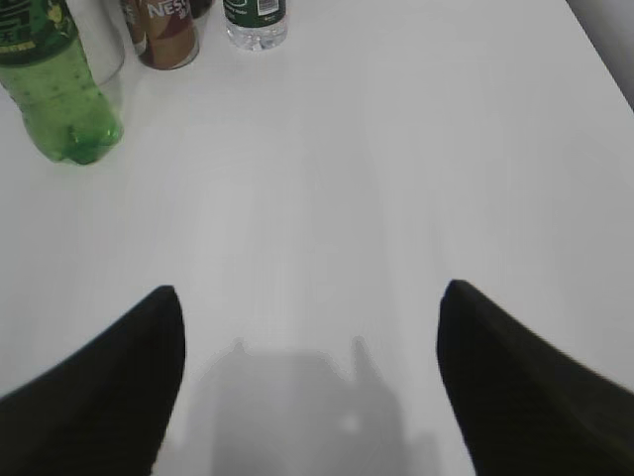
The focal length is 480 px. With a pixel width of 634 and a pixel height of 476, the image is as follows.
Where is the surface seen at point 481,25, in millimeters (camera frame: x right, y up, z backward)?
(154, 184, -464)

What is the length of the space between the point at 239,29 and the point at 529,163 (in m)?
0.27

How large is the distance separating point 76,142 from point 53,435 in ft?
1.03

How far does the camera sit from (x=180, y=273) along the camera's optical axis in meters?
0.31

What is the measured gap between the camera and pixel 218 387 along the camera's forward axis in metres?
0.27

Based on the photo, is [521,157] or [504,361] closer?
[504,361]

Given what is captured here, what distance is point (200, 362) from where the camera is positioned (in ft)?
0.92

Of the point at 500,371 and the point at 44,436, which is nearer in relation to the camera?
the point at 44,436

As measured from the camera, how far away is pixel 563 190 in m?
0.35

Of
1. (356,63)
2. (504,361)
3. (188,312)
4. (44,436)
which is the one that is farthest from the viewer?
(356,63)

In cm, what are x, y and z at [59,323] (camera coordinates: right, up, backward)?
(-15.4, -6.2, -29.1)

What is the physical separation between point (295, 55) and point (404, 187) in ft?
0.56

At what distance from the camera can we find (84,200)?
34.0 centimetres

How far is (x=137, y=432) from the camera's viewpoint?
92 millimetres

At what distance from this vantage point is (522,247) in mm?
327

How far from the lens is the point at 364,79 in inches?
16.44

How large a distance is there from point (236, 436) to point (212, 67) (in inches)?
11.78

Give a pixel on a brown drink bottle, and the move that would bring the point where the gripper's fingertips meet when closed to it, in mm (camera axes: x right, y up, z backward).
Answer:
(163, 33), offset (-123, 175, -271)
